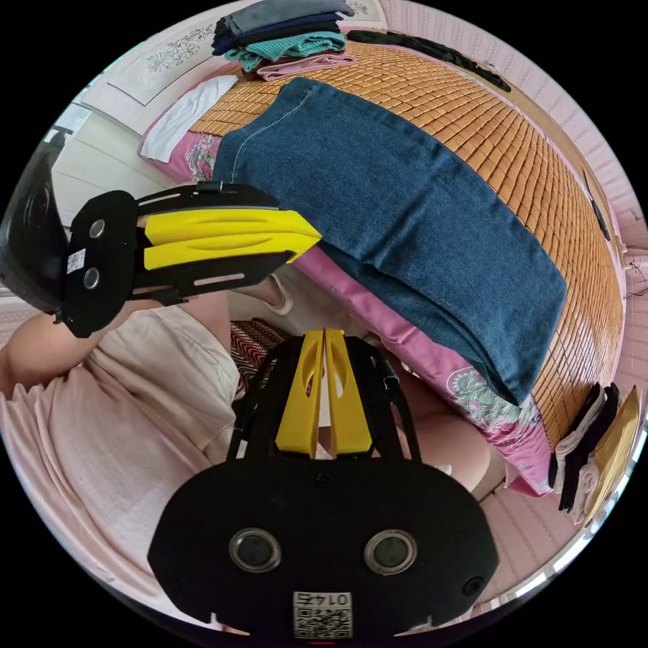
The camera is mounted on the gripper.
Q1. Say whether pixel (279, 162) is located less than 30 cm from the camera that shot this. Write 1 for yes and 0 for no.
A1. 1

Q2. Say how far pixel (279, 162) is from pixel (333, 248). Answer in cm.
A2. 12.6 cm

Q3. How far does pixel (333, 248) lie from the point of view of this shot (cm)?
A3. 18.6 cm

